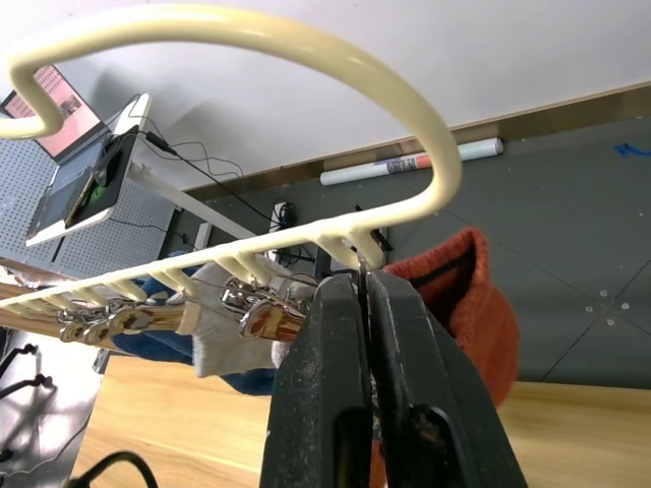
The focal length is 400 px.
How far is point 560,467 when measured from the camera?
0.909 feet

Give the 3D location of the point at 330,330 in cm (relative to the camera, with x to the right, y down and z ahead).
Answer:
(0.1, 1.6, 7.0)

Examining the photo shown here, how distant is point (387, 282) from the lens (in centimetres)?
8.8

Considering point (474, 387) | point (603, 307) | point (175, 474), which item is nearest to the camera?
point (474, 387)

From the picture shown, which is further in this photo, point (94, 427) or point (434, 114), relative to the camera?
point (94, 427)

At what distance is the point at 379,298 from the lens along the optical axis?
83 mm

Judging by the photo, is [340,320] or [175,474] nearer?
[340,320]

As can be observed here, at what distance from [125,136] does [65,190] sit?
301mm

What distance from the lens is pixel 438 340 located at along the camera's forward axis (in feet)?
0.232

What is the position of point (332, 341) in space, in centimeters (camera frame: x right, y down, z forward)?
(0.1, 1.7, 6.8)

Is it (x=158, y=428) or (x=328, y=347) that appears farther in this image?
(x=158, y=428)

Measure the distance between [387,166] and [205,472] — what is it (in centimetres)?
107.6

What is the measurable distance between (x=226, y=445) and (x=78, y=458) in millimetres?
321

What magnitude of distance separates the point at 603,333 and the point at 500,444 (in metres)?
1.021

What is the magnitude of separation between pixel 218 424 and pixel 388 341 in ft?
1.499

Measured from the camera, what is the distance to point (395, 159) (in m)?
1.325

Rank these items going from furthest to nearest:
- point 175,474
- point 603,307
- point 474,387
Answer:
1. point 603,307
2. point 175,474
3. point 474,387

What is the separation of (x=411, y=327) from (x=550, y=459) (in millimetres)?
294

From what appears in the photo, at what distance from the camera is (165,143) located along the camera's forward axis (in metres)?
1.078

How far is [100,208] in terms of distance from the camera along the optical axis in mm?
997

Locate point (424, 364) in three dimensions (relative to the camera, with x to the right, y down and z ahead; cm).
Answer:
(1.6, 2.0, 6.4)

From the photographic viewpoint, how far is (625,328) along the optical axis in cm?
85.7

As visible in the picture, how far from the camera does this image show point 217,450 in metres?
0.447
